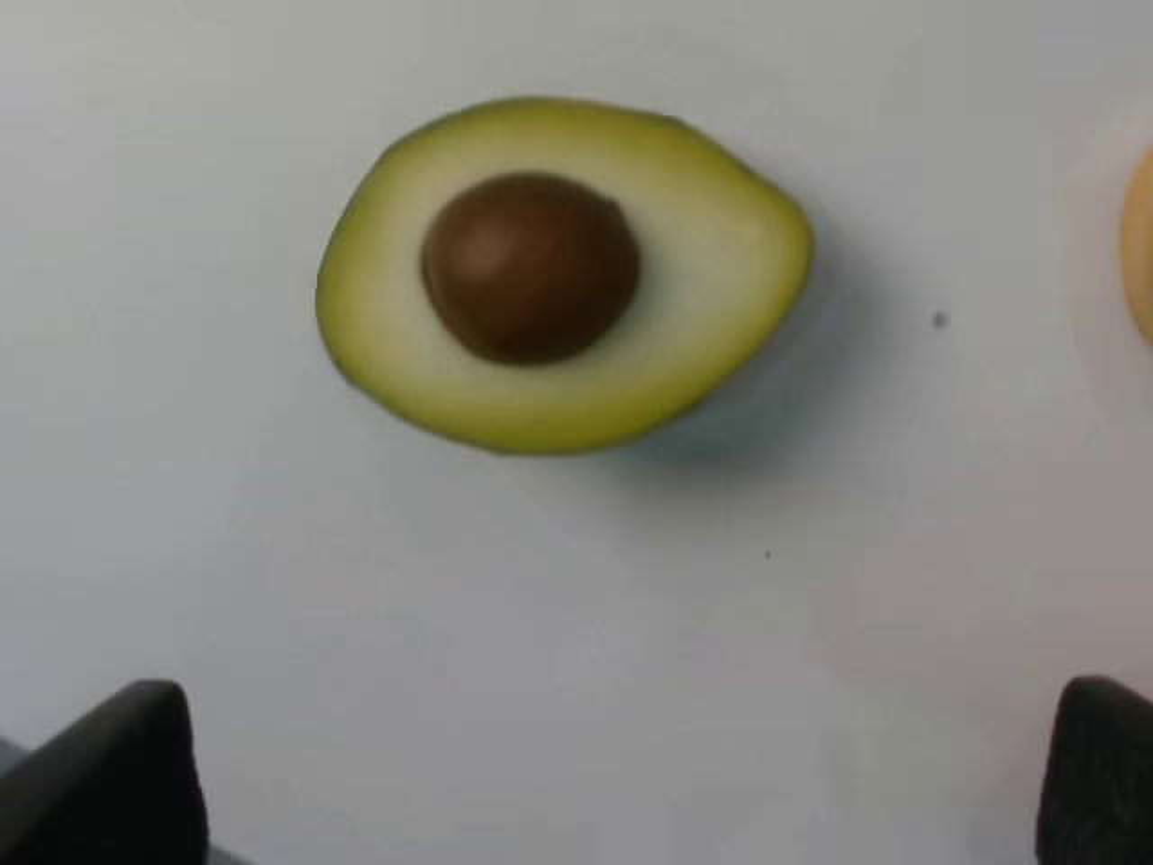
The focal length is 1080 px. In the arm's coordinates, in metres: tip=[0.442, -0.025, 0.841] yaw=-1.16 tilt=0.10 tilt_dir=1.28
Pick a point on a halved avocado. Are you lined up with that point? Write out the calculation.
Halved avocado: at (561, 271)
Going straight down, the gripper lands at: (632, 465)
Offset right in the image ≈ -0.012 m
Offset up in the image ≈ 0.037 m
Image right, in the arm's axes = (cos(yaw), sin(yaw)) = (cos(-1.16), sin(-1.16)) = (0.399, -0.917)
Image up, in the arm's axes = (-sin(yaw), cos(yaw)) = (0.917, 0.399)
Move = offset right * image right + offset up * image up = -0.012 * (0.399, -0.917) + 0.037 * (0.917, 0.399) = (0.029, 0.026) m
New position = tip + move = (0.442, -0.025) + (0.029, 0.026) = (0.471, 0.001) m
Distance to move = sqrt(0.029^2 + 0.026^2) = 0.039 m
Lined up (within 0.02 m)? 0.039 >= 0.02, so no
